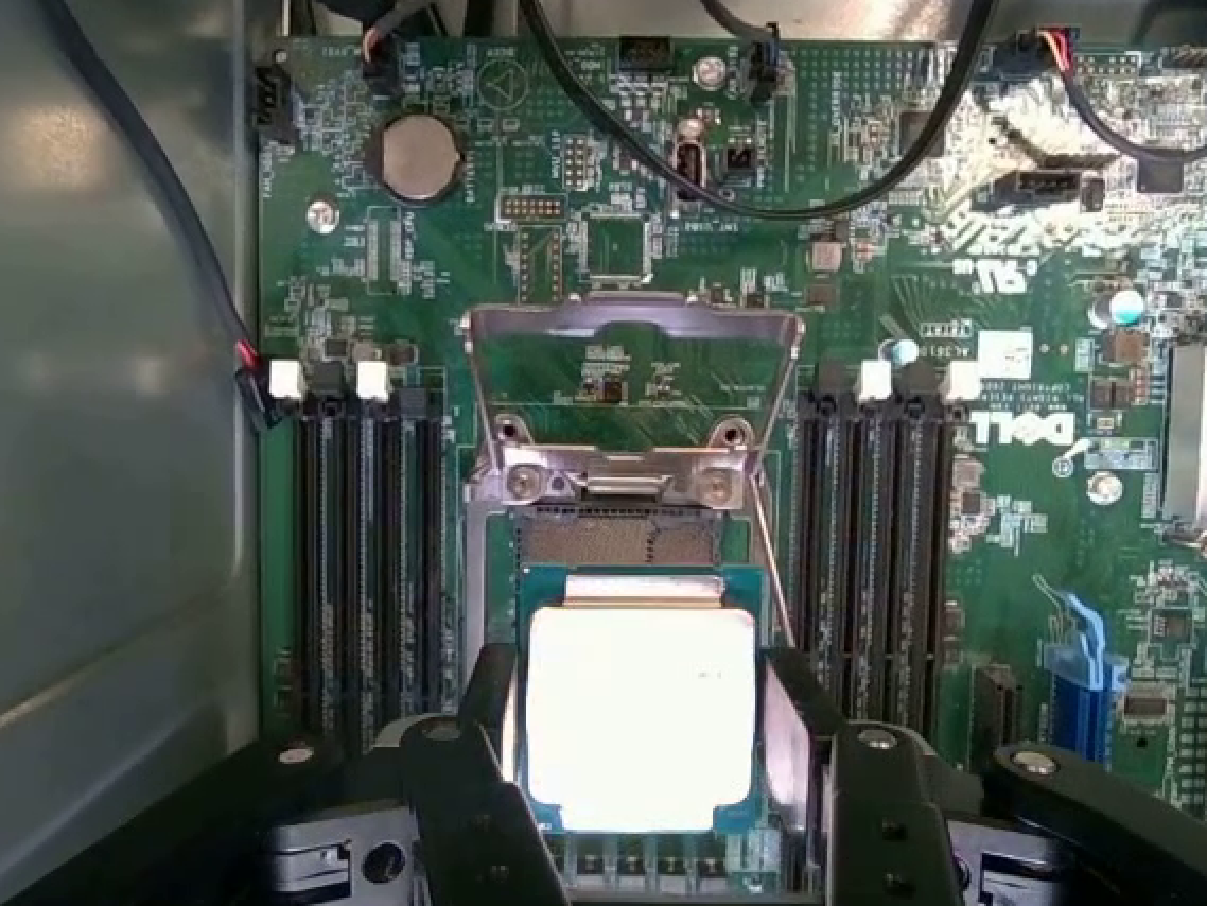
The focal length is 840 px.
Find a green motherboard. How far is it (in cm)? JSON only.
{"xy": [1004, 266], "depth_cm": 20.3}
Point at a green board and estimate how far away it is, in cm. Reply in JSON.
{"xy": [550, 217], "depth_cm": 20.6}
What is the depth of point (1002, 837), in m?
0.09
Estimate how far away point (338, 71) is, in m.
0.20
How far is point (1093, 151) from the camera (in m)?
0.20
